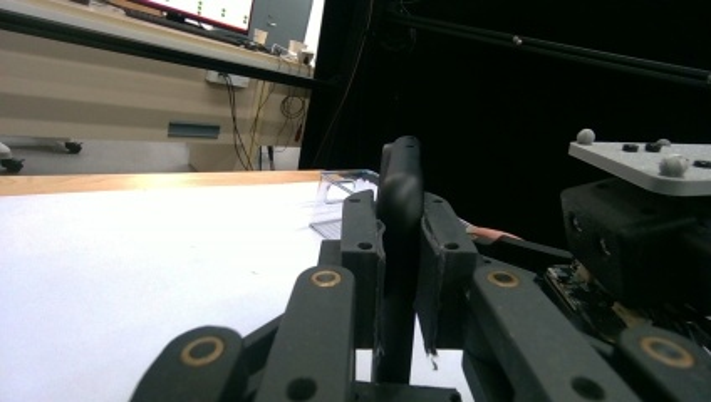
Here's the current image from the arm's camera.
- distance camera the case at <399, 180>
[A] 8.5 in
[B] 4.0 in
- [B]
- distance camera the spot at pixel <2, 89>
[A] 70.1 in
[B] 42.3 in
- [B]
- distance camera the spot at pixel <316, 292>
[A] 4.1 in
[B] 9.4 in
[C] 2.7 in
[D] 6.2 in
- [C]
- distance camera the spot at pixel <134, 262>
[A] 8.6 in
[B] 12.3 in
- [B]
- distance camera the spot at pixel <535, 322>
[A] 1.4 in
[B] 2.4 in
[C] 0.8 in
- [B]
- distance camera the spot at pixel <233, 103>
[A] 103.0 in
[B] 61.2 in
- [B]
